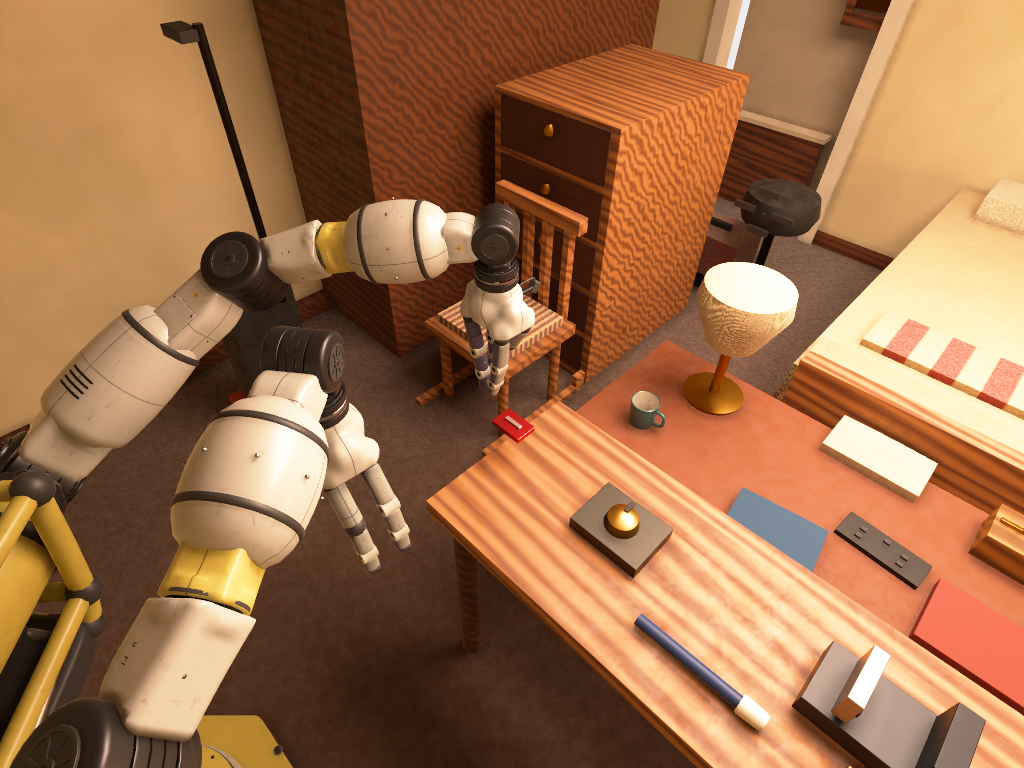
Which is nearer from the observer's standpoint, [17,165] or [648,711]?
[648,711]

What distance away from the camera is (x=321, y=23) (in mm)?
2035

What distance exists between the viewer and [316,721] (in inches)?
69.20

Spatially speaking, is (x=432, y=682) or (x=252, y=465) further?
(x=432, y=682)

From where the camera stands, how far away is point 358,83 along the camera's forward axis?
2.06 metres

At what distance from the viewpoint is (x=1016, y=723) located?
1051 millimetres

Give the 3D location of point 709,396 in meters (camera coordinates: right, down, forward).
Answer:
(0.657, 0.042, 1.956)

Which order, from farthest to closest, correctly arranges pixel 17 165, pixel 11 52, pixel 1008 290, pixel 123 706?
pixel 1008 290 → pixel 17 165 → pixel 11 52 → pixel 123 706

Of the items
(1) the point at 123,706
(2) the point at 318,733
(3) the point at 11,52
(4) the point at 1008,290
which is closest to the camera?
(1) the point at 123,706

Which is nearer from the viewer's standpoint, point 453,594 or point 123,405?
point 123,405

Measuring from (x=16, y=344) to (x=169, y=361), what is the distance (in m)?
1.83

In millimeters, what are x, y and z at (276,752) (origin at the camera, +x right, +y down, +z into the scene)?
(-661, 1034, 1650)

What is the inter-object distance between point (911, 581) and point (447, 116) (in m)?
2.24

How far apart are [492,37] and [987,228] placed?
2.49m

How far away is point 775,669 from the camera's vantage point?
1.11m

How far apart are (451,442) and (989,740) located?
1914mm

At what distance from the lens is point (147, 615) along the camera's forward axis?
0.57m

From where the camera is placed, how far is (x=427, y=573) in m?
2.11

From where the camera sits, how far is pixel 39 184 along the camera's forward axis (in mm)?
2094

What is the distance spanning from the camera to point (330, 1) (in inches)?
76.39

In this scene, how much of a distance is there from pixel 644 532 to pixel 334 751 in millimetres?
1170

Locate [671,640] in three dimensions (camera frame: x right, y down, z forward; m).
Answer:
(0.304, 0.488, 1.120)

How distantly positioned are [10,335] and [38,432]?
172.7 cm
